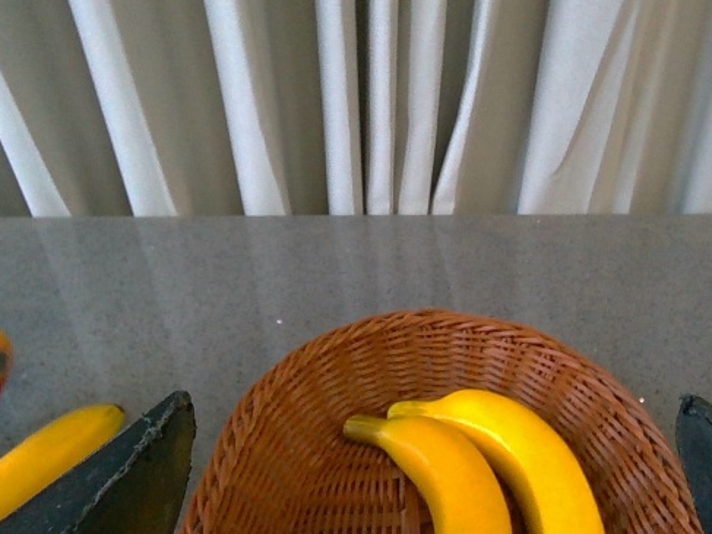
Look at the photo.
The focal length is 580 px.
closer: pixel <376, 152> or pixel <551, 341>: Pixel <551, 341>
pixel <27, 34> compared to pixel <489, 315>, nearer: Pixel <489, 315>
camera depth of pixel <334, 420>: 38 centimeters
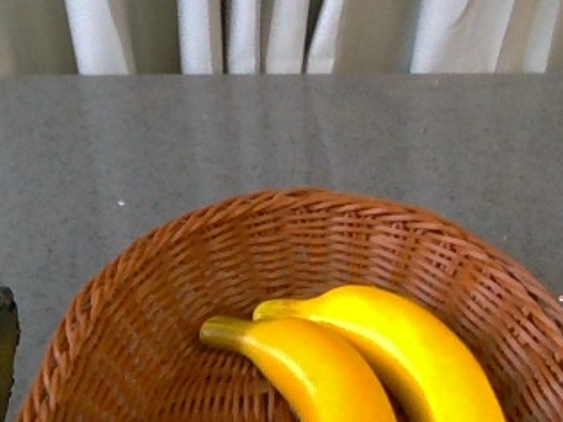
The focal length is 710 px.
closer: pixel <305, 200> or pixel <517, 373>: Pixel <517, 373>
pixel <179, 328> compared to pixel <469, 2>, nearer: Pixel <179, 328>
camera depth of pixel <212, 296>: 39 centimeters
